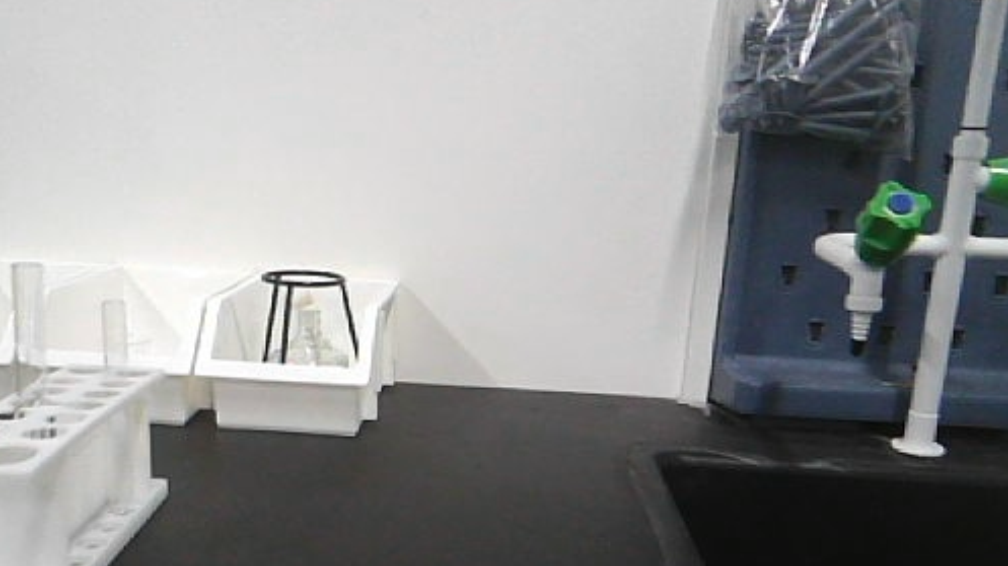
- the green-capped tap at (889, 222) width: 38 mm
- depth reading for the green-capped tap at (889, 222): 687 mm
